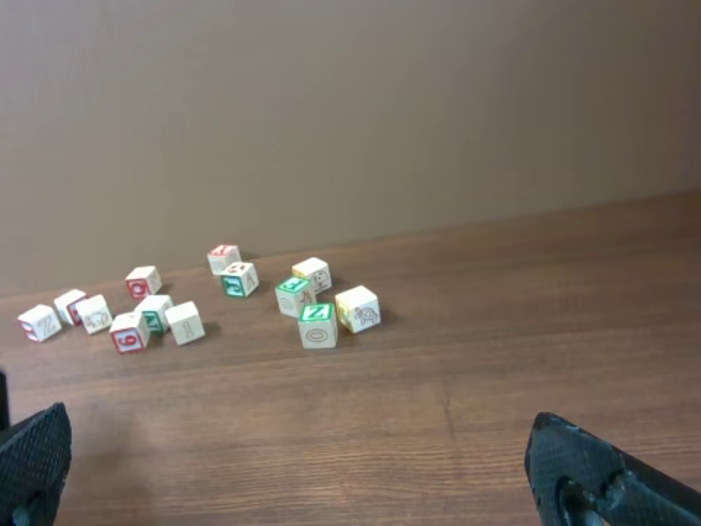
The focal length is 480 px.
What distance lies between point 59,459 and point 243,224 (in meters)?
0.55

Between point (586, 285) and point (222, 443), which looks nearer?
point (222, 443)

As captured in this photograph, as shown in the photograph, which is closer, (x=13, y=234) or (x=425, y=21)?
(x=425, y=21)

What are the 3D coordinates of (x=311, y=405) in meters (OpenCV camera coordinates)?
(-0.031, 0.111, 0.369)

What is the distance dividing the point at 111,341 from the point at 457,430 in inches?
14.52

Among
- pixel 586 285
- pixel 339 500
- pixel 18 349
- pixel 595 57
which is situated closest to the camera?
pixel 339 500

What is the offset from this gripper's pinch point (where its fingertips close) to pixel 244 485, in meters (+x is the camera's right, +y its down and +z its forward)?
(-0.060, 0.114, 0.214)

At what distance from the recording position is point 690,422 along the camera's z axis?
1.033ft

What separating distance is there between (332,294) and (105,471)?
275 millimetres

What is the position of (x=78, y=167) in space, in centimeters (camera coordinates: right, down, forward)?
(-34.7, -12.2, 56.7)

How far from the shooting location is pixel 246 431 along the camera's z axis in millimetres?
351

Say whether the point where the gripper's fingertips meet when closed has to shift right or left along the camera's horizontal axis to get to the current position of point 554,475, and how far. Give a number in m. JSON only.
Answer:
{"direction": "right", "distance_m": 0.047}

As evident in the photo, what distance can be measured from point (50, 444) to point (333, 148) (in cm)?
52.7

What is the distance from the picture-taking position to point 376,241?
2.045 ft

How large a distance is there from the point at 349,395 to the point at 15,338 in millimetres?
428

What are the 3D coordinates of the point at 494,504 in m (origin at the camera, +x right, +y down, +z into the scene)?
(0.081, 0.138, 0.279)

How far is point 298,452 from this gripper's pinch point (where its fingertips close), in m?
0.26

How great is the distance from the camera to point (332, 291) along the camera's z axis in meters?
0.53

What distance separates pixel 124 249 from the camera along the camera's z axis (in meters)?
0.62

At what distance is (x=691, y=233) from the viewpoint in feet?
1.75

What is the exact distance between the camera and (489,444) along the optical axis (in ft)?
1.04

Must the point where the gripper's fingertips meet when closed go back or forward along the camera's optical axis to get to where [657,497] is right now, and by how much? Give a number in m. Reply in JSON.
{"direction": "back", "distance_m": 0.027}

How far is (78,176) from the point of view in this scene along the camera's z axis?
57.2 cm

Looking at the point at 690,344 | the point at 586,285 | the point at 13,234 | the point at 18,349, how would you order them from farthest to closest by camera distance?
1. the point at 13,234
2. the point at 18,349
3. the point at 586,285
4. the point at 690,344

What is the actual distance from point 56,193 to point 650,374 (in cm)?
65.8

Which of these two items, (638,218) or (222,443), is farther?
(638,218)

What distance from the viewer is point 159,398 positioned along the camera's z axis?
1.305 ft
